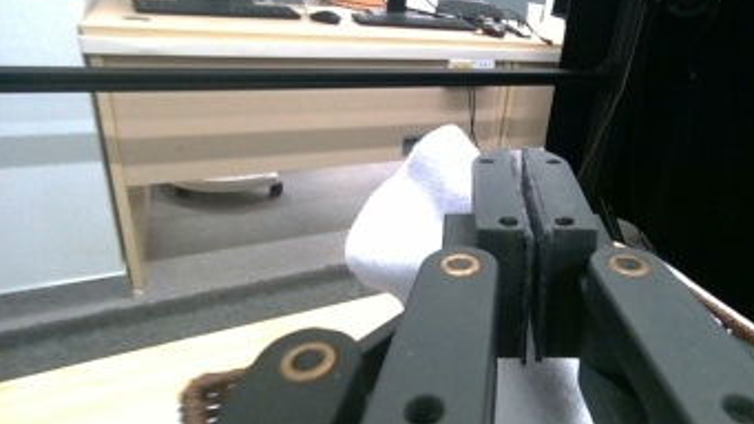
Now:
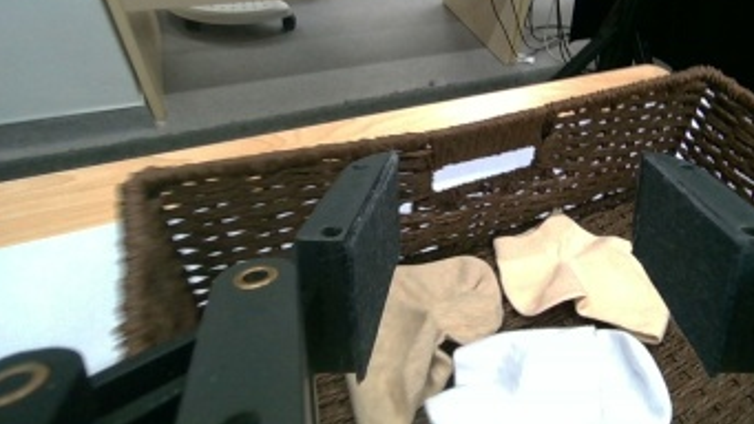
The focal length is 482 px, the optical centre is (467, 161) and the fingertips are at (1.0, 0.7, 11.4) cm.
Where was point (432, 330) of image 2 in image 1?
out of view
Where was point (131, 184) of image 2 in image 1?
[190, 390]
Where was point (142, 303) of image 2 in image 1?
out of view
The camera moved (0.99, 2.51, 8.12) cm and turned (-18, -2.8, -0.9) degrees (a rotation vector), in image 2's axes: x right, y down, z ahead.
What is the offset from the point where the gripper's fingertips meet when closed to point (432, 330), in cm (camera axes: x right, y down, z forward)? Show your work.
Same point in image 1: out of view, so can't triangulate
Depth ≈ 26.9 cm
Right of the camera = (x − centre x) × depth / focal length = (432 − 467) × 26.9 / 482 = -2.0 cm
Down from the camera = (y − centre y) × depth / focal length = (330 − 161) × 26.9 / 482 = 9.4 cm
From the fingertips = (right, down, depth) − fingertips = (-2.0, 9.4, 26.9) − (1.0, 0.7, 11.4) = (-3.0, 8.7, 15.5) cm
Between the fingers? no
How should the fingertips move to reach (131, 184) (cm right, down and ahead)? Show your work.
Same point in image 1: (190, 390)
Lens distortion: small
With the camera's turn undone = (190, 390) rotated by (18, 2.8, 0.9) degrees = (241, 217)
Disparity in x = 241 − 131 = 110 px
Pixels from centre = 241 − 467 = -226 px
Depth = (focal length × move right − pixels from centre × move ahead) / disparity = (482 × 0.99 − (-226) × 8.12) / 110 = (477.18 − (-1835.12)) / 110 = 2312.3 / 110 = 21.0 cm
Right of the camera ≈ -14.8 cm
Down from the camera ≈ 1.0 cm
From the fingertips = (right, down, depth) − fingertips = (-14.8, 1.0, 21.0) − (1.0, 0.7, 11.4) = (-15.8, 0.3, 9.6) cm
Between the fingers? no
